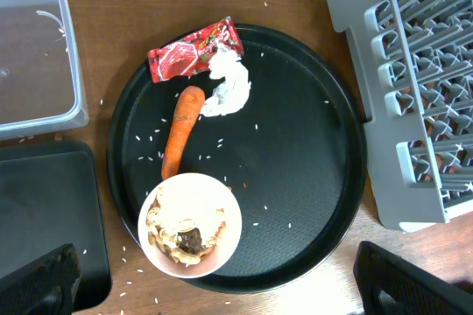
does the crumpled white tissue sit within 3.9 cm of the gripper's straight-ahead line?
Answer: Yes.
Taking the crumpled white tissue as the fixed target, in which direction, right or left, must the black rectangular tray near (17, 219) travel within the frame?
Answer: Right.
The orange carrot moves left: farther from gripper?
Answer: Yes.
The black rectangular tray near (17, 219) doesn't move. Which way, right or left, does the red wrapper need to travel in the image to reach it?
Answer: Left.
